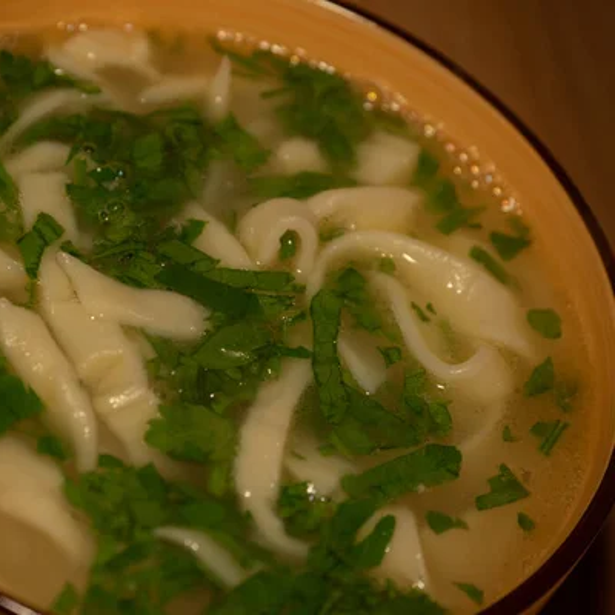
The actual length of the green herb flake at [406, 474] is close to two centimetres.
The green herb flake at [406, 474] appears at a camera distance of twenty-seven centimetres.
